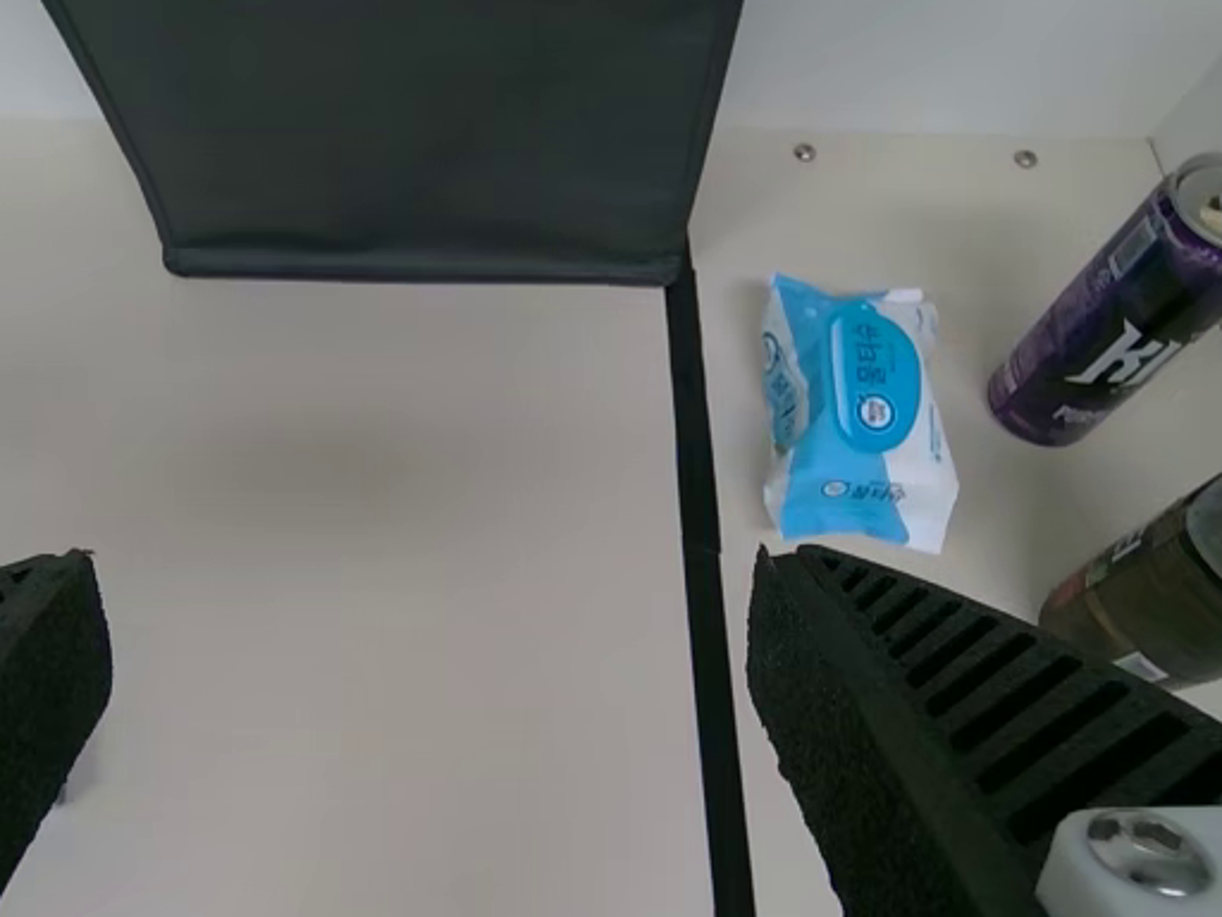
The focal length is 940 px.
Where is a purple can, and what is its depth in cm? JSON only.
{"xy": [1175, 271], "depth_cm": 38.7}
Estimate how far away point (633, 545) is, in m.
0.475
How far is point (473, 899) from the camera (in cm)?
40.3
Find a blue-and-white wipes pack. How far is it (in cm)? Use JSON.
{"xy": [862, 466], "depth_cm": 44.0}
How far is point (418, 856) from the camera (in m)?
0.411
